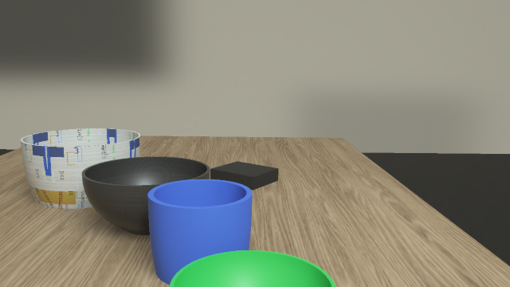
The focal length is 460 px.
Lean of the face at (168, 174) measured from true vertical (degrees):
17
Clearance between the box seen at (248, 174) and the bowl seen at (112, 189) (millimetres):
131
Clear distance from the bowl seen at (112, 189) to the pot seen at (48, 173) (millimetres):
25
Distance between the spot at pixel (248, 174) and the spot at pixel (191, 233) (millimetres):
317
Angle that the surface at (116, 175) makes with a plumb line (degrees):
14
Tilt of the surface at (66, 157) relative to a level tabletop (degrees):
89
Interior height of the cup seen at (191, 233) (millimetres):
65
